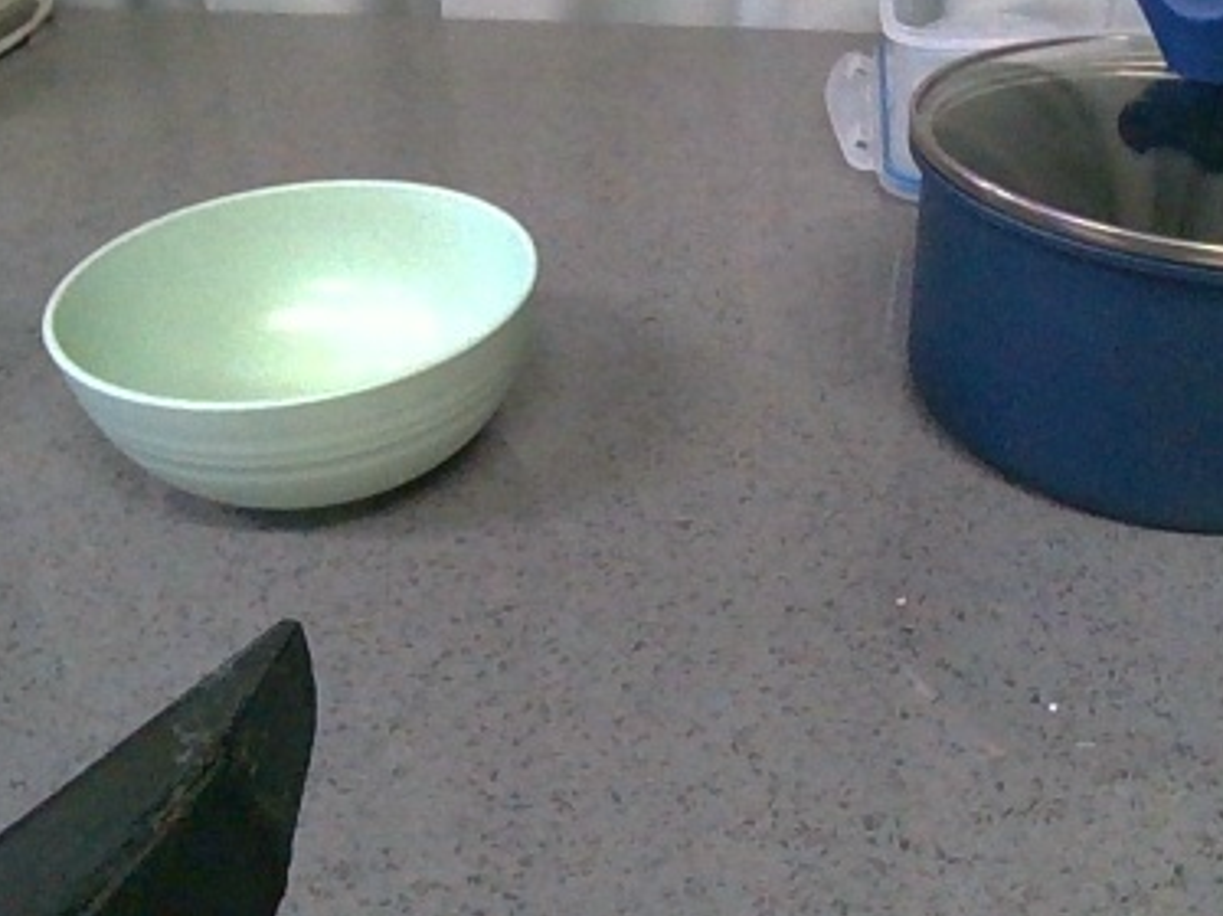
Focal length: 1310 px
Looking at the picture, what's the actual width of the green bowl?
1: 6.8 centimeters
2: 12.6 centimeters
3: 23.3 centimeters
2: 12.6 centimeters
